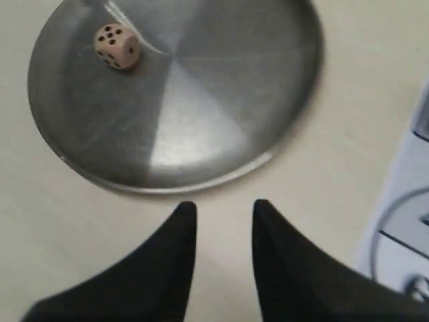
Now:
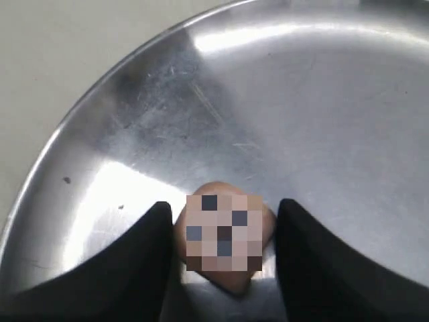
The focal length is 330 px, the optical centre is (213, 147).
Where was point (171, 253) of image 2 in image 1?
on the gripper
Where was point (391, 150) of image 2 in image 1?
[192, 11]
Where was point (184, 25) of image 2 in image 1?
out of view
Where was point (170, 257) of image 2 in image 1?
on the gripper
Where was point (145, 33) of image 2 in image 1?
out of view
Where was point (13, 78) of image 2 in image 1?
[21, 14]
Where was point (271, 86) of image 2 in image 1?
out of view
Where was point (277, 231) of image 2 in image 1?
on the gripper
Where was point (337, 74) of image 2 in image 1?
out of view
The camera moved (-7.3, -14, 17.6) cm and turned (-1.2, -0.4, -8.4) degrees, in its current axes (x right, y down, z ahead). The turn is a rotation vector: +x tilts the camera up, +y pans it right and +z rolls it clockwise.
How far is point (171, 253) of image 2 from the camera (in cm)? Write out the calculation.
In image 1: it moves with the camera, so can't triangulate
Estimated depth ≈ 8.0 cm
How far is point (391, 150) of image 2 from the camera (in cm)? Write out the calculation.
In image 1: (192, 11)
Lens distortion: small
Corrected for the turn = (192, 11) rotated by (1.2, 0.4, 8.4) degrees = (215, 1)
Shift in x = 215 - 391 = -176 px
Pixels from centre = 215 - 213 = 2 px
Depth = (focal length * move right - pixels from centre * move ahead) / shift = (330 * (-7.3) - 2 * 17.6) / (-176) = (-2409 - 35.2) / (-176) = -2444.2 / (-176) = 13.9 cm
